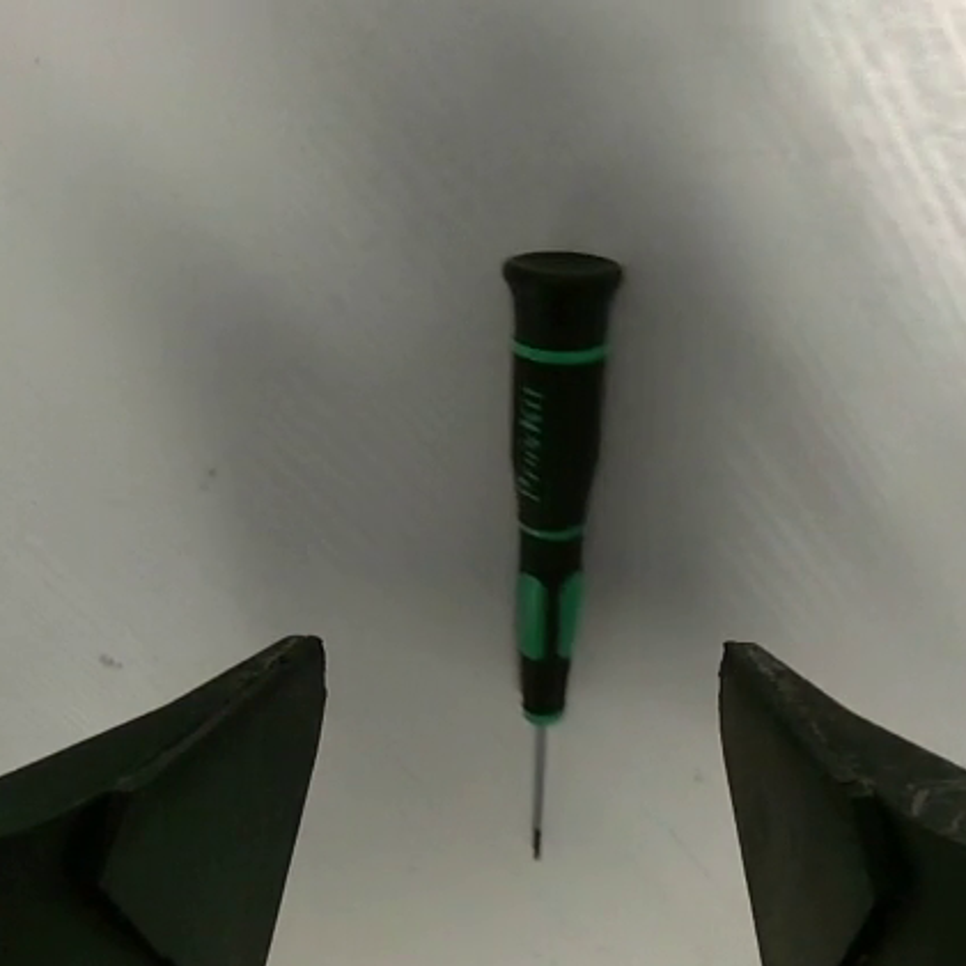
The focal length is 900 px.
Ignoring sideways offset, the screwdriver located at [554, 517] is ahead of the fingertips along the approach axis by 3.0 centimeters.
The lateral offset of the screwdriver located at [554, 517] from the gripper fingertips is 0.6 centimeters right.
